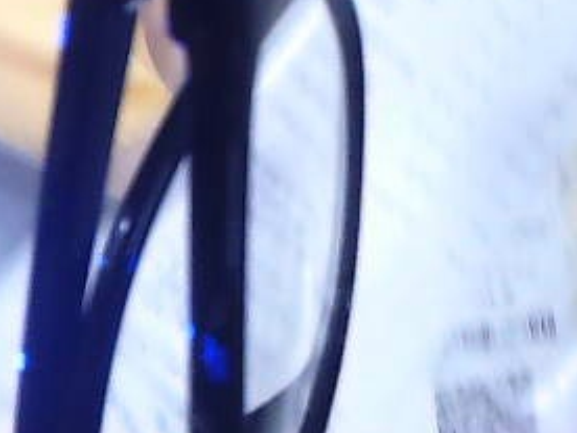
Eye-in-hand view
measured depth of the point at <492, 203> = 10 in
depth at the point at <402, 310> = 10 in
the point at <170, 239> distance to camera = 9 in
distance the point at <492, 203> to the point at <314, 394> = 3 in
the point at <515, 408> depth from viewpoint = 10 in
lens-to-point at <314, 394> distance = 9 in
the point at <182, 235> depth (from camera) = 9 in
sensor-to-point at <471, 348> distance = 10 in
